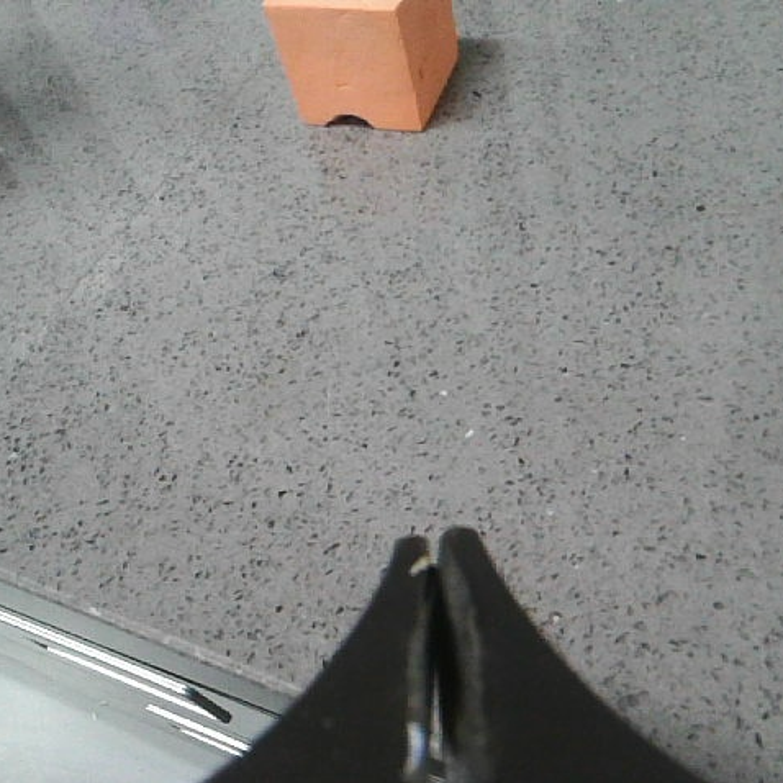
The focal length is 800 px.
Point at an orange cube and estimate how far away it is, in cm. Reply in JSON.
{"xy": [375, 61], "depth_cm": 34.8}
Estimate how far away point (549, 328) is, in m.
0.291
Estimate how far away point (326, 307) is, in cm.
31.4
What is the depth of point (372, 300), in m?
0.313
